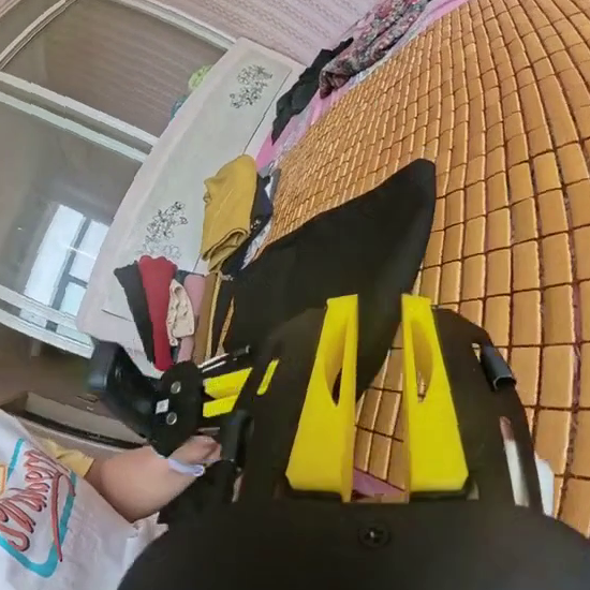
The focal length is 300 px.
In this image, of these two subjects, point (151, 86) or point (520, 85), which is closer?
point (520, 85)

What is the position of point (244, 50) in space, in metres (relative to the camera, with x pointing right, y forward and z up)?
(-0.401, 1.492, 1.442)

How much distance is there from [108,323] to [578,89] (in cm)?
151.1

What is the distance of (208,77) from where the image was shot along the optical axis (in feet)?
4.72

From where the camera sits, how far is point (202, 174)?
1396 millimetres

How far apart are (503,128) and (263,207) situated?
2.168ft

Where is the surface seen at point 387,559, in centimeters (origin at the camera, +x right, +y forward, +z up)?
(1.2, 3.7, -4.4)

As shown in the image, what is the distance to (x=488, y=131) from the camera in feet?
0.73

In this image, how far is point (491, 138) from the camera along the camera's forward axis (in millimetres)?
218

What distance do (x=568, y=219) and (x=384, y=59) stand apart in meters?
0.71

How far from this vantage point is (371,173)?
0.41 metres

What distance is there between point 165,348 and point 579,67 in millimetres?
1069

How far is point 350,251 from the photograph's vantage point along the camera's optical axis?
1.175 feet

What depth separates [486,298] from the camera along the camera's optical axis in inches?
7.14

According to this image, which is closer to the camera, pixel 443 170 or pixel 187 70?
pixel 443 170

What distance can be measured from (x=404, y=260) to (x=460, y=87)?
258mm

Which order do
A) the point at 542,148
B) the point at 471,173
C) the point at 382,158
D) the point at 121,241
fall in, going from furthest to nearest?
the point at 121,241
the point at 382,158
the point at 471,173
the point at 542,148

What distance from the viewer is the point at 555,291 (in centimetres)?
13.4

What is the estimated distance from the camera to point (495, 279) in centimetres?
17.8

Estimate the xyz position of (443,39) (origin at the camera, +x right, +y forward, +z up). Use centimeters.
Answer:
(23.1, 37.7, 46.7)

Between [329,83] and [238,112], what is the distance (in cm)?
80.4

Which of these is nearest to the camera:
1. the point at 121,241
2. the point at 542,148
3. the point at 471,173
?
the point at 542,148
